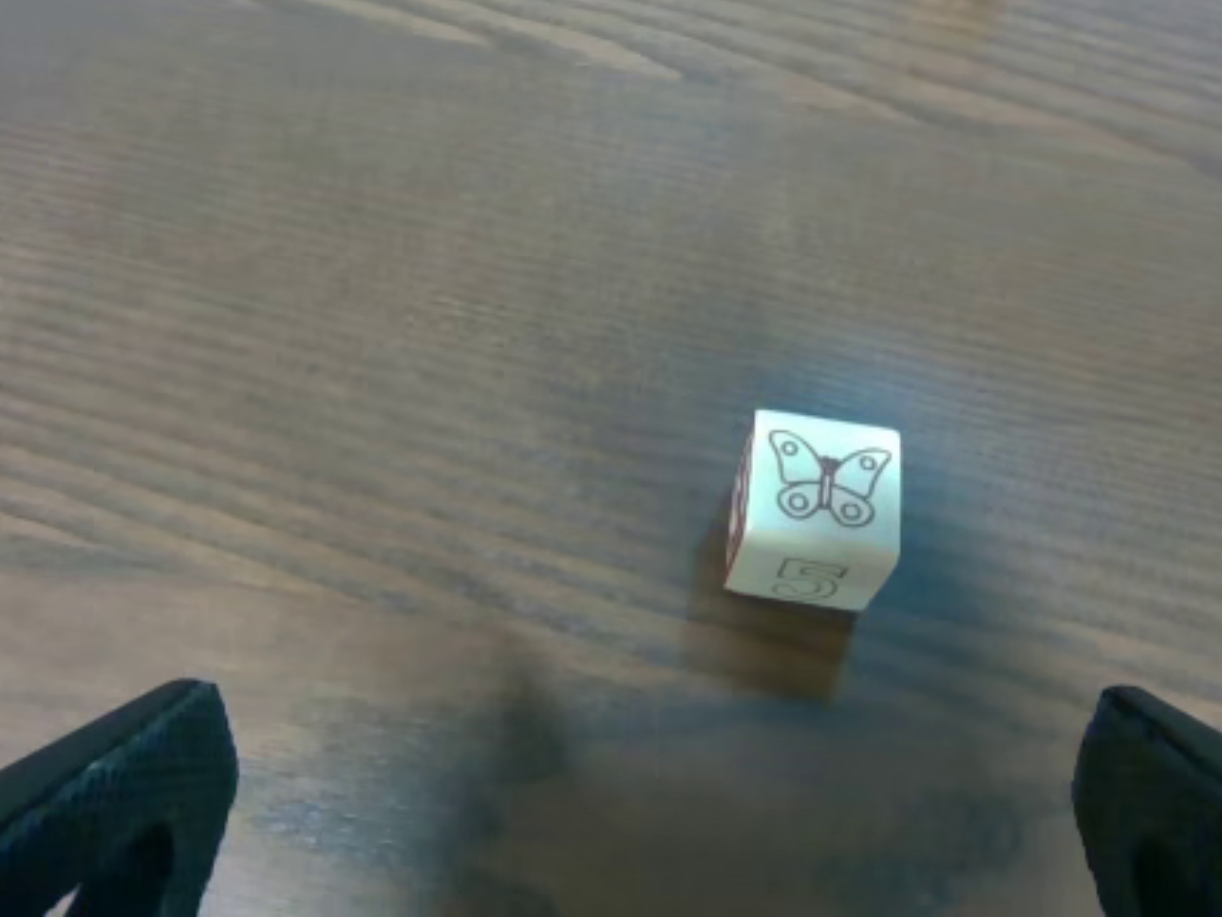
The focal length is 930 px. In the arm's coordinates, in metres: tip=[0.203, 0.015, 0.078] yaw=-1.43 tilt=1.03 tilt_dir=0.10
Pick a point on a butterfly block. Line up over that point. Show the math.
Butterfly block: at (816, 499)
Spot straight below the gripper: (603, 852)
Error right in the image ≈ 0.037 m
Error up in the image ≈ 0.057 m
Image right, in the arm's axes = (cos(yaw), sin(yaw)) = (cos(-1.43), sin(-1.43)) = (0.140, -0.990)
Image up, in the arm's axes = (-sin(yaw), cos(yaw)) = (0.990, 0.140)
Move = error right × image right + error up × image up = 0.037 × (0.140, -0.990) + 0.057 × (0.990, 0.140) = (0.062, -0.029) m
Goal = tip + move = (0.203, 0.015) + (0.062, -0.029) = (0.265, -0.014) m
Length of the move = √(0.062² + (-0.029)²) = 0.068 m
Lined up to begin with (within 0.02 m)? 0.068 ≥ 0.02, so no
